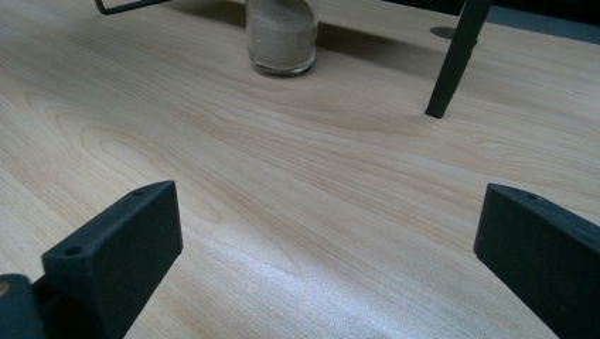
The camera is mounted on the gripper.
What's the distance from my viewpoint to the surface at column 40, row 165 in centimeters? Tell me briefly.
Close to 15 cm.
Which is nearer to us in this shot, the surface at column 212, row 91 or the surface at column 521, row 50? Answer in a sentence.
That's the surface at column 212, row 91.
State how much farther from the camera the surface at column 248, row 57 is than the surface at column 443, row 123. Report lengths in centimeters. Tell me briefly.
Just about 6 cm.
